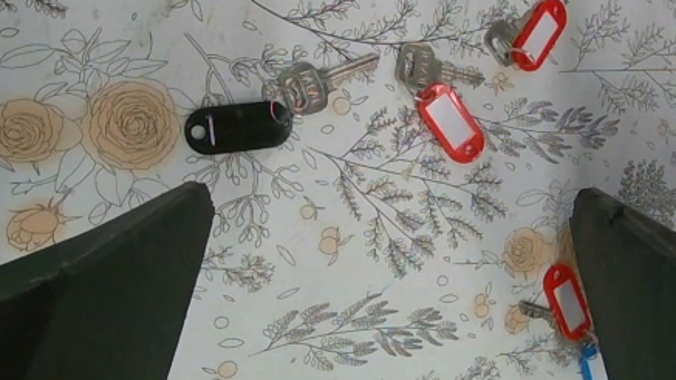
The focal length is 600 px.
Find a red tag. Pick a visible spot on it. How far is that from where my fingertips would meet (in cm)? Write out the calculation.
Where the fingertips would meet: at (382, 197), depth ≈ 14.9 cm
Red tag: at (444, 113), depth ≈ 31.9 cm
Ahead = object depth − fingertip depth = 31.9 − 14.9 = 17.0 cm
Right of the fingertips ≈ 2.8 cm
Down from the fingertips ≈ -2.3 cm
Total distance = √(ahead² + right² + down²) = √(17.0² + 2.8² + (-2.3)²) = 17.4 cm
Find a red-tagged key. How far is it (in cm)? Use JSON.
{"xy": [560, 285], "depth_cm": 35.8}
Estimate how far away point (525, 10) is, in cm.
34.5
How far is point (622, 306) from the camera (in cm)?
11.7
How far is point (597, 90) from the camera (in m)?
0.369
